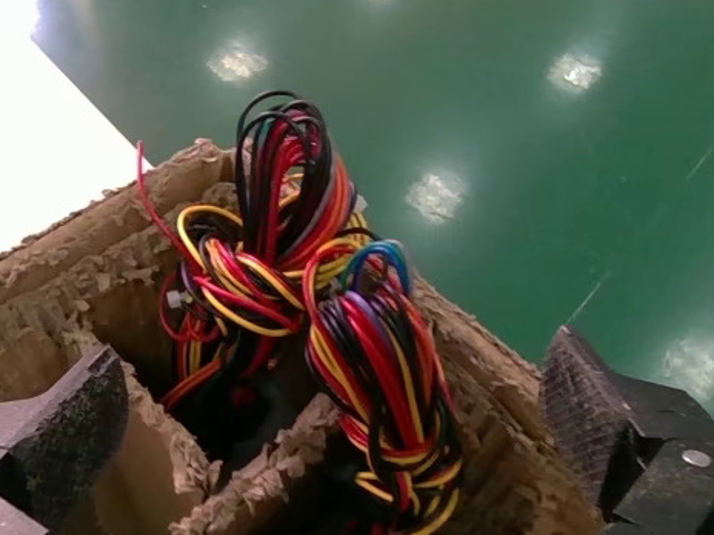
### Camera distance of pixel (407, 355)?
17.6 centimetres

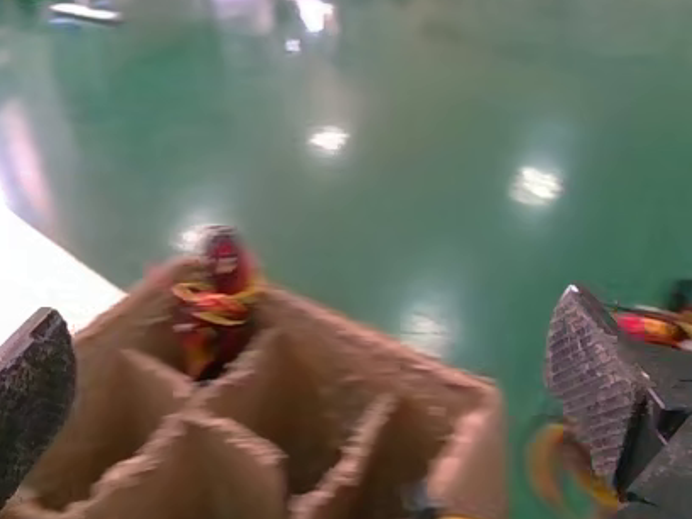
### Camera distance of pixel (129, 111)?
271.5 centimetres

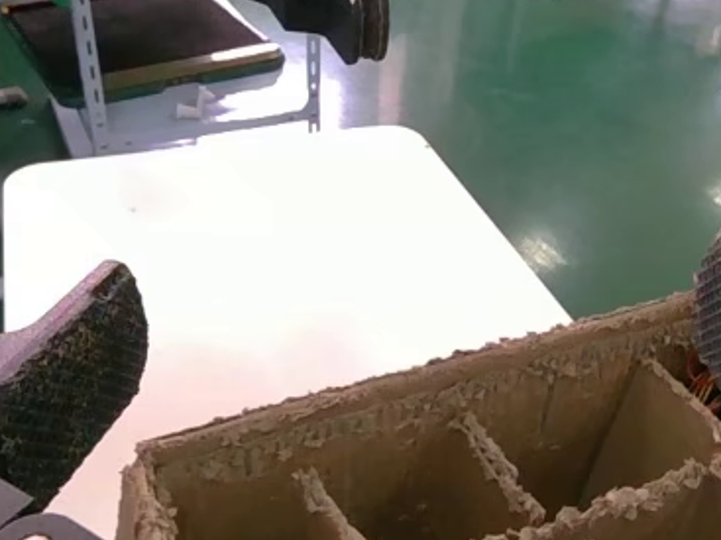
### Camera distance of pixel (476, 110)?
262.4 centimetres

